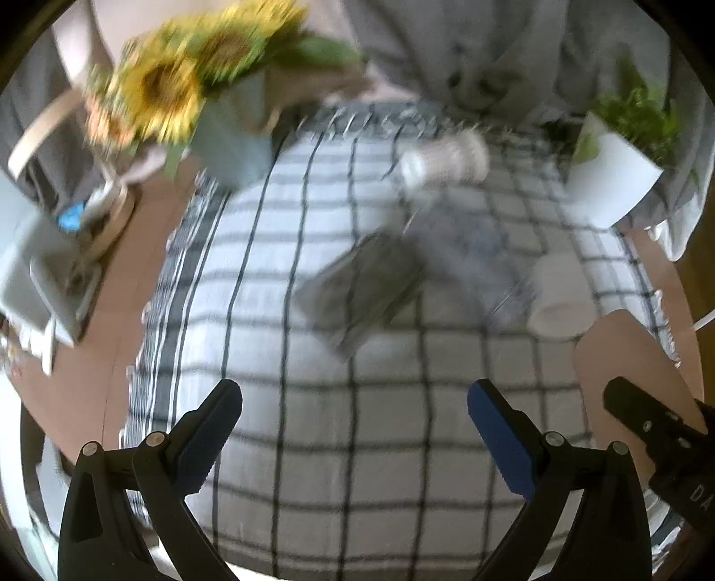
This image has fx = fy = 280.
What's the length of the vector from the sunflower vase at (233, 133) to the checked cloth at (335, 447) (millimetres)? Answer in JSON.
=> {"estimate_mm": 347}
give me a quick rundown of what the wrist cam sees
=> A table covered with a black and white checked cloth holds a few blurry items, including a grey blocky one and a ribbed white one. Sunflowers stand at the back left and a green plant in a white pot is at the back right. Two dark gripper fingers reach in from the bottom, with grey fabric hanging behind the table.
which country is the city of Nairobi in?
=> Kenya
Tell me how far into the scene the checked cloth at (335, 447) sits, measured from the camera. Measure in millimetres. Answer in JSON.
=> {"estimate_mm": 200}
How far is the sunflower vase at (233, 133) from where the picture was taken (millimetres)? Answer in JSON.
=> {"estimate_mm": 257}
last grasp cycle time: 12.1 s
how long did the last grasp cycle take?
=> The last grasp cycle took 12.1 s.
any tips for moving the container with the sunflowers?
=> Keep it upright and move slowly.
